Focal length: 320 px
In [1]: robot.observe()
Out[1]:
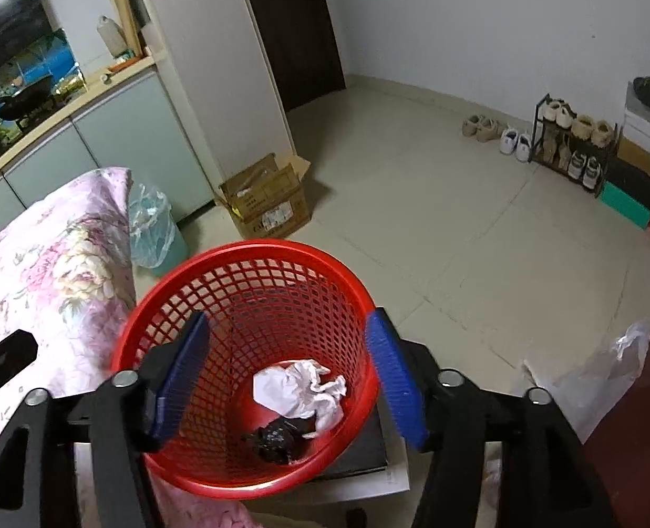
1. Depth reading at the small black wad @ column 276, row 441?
The camera is 28.5 centimeters from the small black wad @ column 276, row 441.
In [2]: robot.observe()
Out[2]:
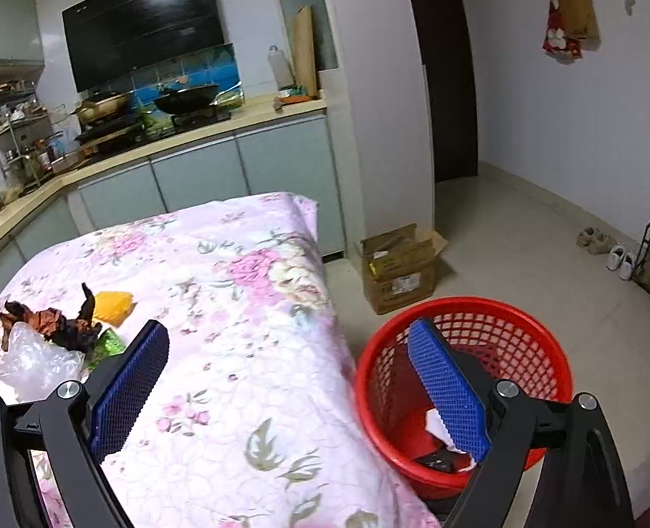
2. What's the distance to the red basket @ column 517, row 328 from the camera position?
Roughly 29.9 centimeters.
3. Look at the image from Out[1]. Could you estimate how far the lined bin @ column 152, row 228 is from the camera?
Somewhere near 104.4 centimeters.
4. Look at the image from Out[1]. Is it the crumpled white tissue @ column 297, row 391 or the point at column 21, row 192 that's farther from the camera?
That's the point at column 21, row 192.
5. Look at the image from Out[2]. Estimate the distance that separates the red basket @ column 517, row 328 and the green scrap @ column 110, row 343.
It comes to 42.5 centimeters.
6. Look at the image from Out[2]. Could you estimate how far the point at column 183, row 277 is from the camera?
41.3 centimeters from the camera.
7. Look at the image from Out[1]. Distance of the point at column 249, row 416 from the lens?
Depth: 33.5 centimeters.
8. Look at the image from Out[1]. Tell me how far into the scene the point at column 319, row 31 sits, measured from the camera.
The depth is 184.0 centimeters.
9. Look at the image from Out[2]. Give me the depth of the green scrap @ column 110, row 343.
Depth: 27.3 centimeters.
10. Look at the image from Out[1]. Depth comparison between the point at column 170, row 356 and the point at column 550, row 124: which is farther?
The point at column 550, row 124 is more distant.
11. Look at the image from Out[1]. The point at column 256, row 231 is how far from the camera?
Maybe 114.4 centimeters.
